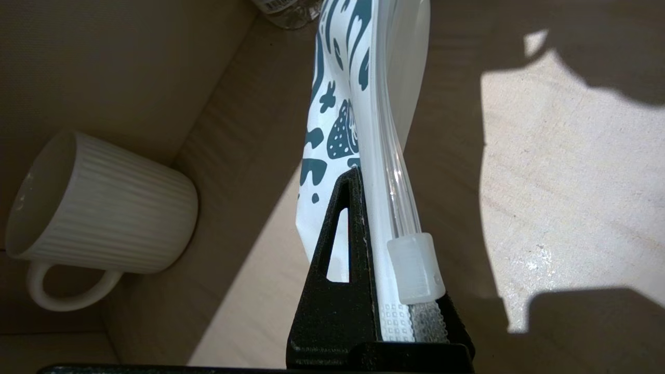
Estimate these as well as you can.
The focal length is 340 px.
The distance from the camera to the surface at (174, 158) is thirty-three centimetres.
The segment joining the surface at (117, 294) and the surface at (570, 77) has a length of thirty-seven centimetres.
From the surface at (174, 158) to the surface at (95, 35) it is twelve centimetres.
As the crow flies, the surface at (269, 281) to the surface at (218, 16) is twenty-four centimetres.
